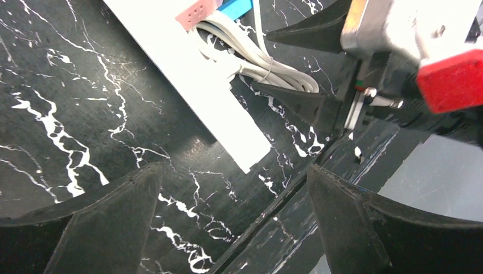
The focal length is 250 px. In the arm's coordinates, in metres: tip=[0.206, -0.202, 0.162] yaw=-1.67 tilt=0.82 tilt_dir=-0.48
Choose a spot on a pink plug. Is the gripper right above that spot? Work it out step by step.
Pink plug: pixel (196, 11)
Spot straight below the gripper: (187, 138)
Offset right in the picture ≈ 0.000 m
Offset up in the picture ≈ 0.121 m
Picture right, in the arm's axes = (cos(yaw), sin(yaw)) = (cos(-1.67), sin(-1.67)) = (-0.099, -0.995)
Picture up, in the arm's axes = (-sin(yaw), cos(yaw)) = (0.995, -0.099)
Move = offset right · picture right + offset up · picture up = 0.000 · (-0.099, -0.995) + 0.121 · (0.995, -0.099) = (0.120, -0.012) m
Goal = tip + move = (0.206, -0.202) + (0.120, -0.012) = (0.326, -0.214) m
Length of the move = √(0.120² + (-0.012)²) = 0.121 m
Lined up (within 0.02 m)? 0.121 ≥ 0.02, so no
